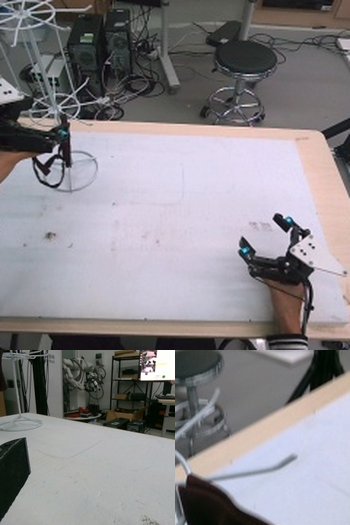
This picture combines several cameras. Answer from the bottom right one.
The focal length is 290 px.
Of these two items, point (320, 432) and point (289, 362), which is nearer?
point (320, 432)

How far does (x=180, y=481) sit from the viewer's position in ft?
1.453

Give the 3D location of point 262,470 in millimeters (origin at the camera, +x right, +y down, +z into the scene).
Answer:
(-1, 50, 448)

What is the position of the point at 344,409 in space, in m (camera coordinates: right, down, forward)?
(0.146, -0.051, 0.597)

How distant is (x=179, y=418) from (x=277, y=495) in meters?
1.334

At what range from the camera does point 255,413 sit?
1.811m

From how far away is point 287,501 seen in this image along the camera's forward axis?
0.416 metres

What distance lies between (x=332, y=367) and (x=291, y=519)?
1.297 meters

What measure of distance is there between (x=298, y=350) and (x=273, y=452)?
6.673 feet

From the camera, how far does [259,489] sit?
431 mm

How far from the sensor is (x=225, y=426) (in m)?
1.640

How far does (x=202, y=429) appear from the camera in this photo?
1.610 m

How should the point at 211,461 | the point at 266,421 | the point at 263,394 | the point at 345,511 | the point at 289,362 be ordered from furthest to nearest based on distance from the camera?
the point at 289,362
the point at 263,394
the point at 266,421
the point at 211,461
the point at 345,511

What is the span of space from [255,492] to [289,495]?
0.046 meters

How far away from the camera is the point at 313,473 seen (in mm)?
460

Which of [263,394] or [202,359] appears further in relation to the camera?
[263,394]

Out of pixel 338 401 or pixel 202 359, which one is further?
pixel 202 359

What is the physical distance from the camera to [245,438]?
542 millimetres

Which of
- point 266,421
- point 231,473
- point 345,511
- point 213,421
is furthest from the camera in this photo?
point 213,421

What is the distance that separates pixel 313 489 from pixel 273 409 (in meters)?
1.427

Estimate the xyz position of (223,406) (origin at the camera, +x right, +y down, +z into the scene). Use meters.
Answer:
(-0.248, -0.196, 1.861)

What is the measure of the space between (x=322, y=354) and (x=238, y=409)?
575 mm

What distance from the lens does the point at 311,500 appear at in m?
0.419
